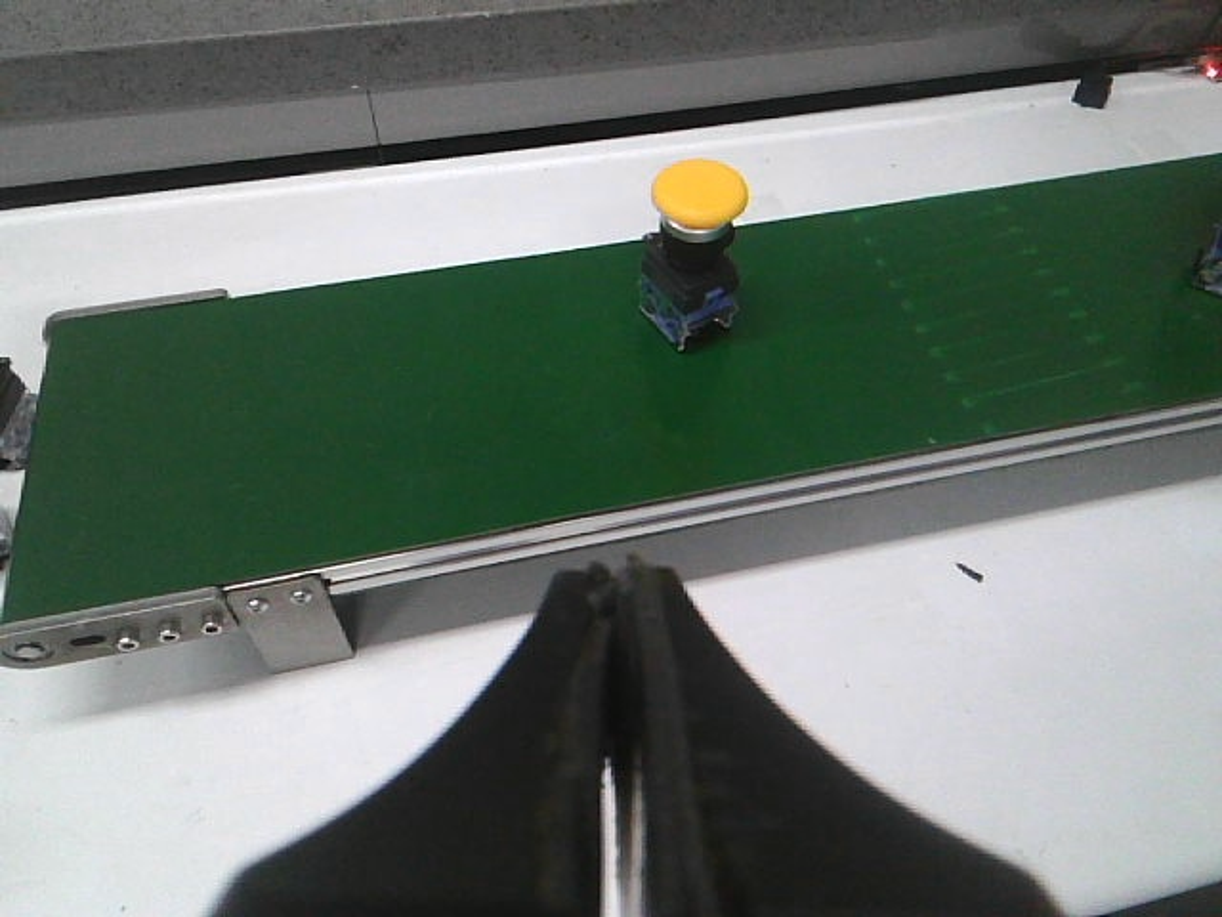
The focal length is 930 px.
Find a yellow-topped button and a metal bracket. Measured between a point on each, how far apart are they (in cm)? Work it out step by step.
Yellow-topped button: pixel (697, 191), depth: about 36.1 cm
Metal bracket: pixel (291, 621), depth: about 35.8 cm
Offset in the image plane: about 22.6 cm
Depth offset = 36.1 - 35.8 = 0.3 cm
Total distance = sqrt(offset in the image plane^2 + depth offset^2) = sqrt(22.6^2 + 0.3^2) = 22.6 cm
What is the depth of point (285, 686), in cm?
38.5
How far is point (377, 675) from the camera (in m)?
0.389
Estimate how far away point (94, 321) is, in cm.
41.4
